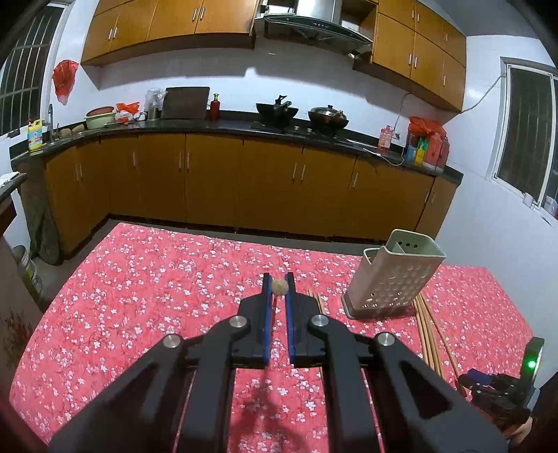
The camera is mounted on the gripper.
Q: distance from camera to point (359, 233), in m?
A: approximately 1.667 m
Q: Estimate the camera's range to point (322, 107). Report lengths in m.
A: approximately 1.420 m
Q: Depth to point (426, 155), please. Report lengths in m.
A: approximately 1.598 m
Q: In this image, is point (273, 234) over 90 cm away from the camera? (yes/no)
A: yes
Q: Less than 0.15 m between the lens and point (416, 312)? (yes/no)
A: no
